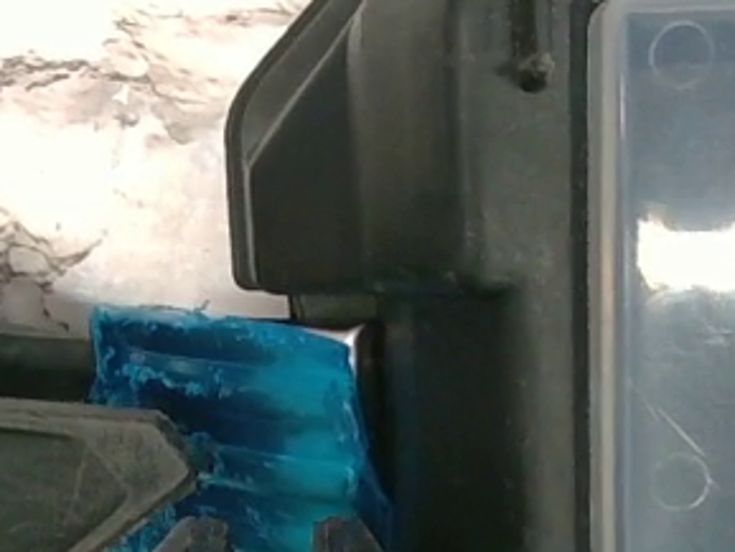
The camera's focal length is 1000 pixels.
Along the viewing direction, how far away is the surface at x=652, y=527? Answer in cm. Answer: Its depth is about 10.0 centimetres.
Is it more than 26 centimetres from the camera to the surface at x=176, y=393? Write 1 for yes and 0 for no. Answer: 0
Please compute the straight-line distance between the surface at x=652, y=527 and the surface at x=24, y=454. Answer in cm. Answer: Estimated: 10.7 centimetres.
How far is the surface at x=573, y=31 from where the picture was taken? Answer in cm. Answer: Somewhere near 9.6 centimetres.
Taking the surface at x=370, y=36 as the reference, how far behind it is the surface at x=130, y=19 in depth? Answer in cm. Answer: 18.9 centimetres, approximately.
